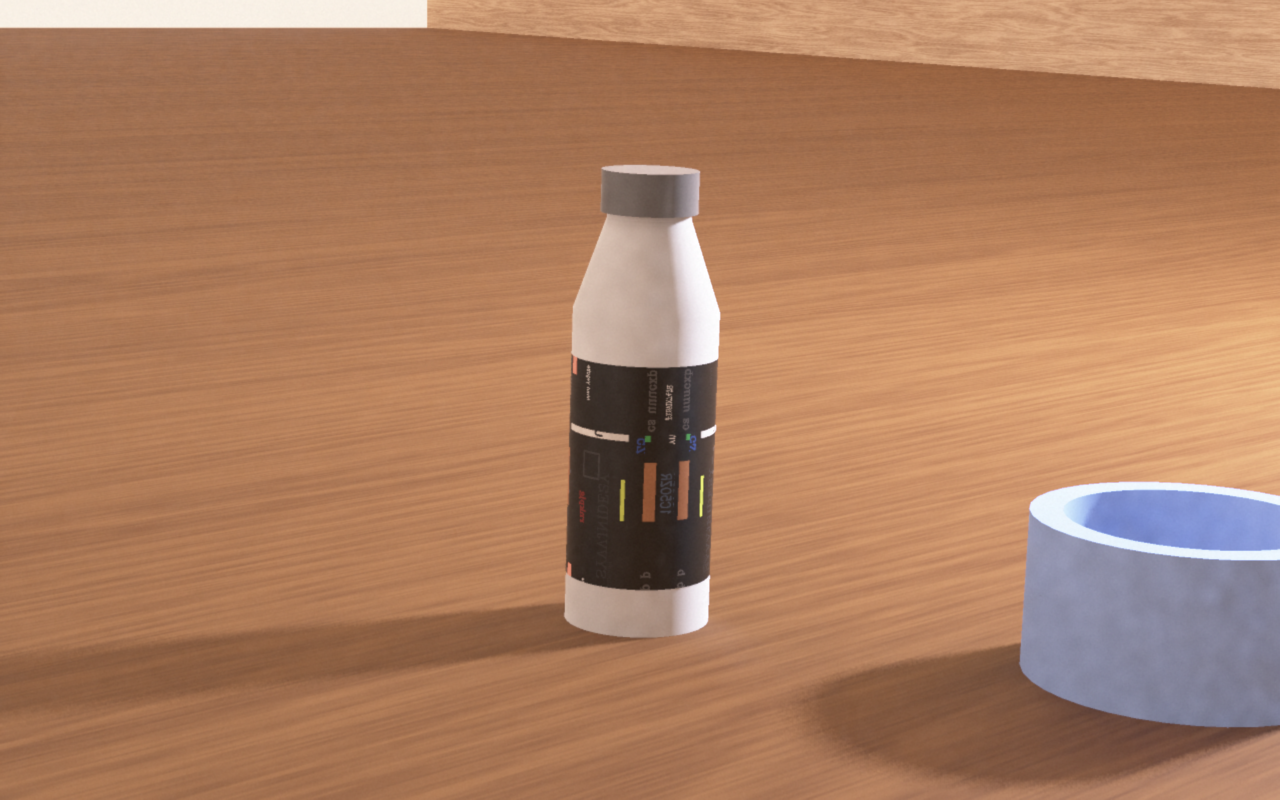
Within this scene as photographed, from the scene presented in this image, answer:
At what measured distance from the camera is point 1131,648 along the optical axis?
65.9 centimetres

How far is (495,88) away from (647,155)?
3.570 feet

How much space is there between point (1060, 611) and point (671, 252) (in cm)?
15.7

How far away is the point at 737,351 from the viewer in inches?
49.17

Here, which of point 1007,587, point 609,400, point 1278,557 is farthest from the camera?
point 1007,587

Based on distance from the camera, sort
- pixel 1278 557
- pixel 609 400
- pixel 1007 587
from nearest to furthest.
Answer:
1. pixel 1278 557
2. pixel 609 400
3. pixel 1007 587

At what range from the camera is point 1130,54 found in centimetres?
441.1

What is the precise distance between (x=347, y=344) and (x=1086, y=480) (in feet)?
1.421

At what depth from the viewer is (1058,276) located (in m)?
1.589

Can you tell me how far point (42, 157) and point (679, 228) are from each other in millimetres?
1592

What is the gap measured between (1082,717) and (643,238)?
19.1 cm

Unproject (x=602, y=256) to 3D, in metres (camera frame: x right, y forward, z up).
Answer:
(-0.011, 0.715, 0.044)

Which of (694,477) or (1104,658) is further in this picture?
(694,477)

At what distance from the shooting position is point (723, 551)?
2.727ft

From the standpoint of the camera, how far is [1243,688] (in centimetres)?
65.5

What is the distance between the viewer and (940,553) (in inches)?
33.00

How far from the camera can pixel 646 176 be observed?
705 mm

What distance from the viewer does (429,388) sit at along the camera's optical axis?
3.666ft

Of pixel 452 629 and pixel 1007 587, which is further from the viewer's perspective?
pixel 1007 587

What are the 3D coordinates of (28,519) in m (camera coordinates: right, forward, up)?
(-0.219, 0.845, -0.043)

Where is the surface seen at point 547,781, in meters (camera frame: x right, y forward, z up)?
(-0.023, 0.597, -0.097)

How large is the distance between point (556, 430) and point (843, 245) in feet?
2.384
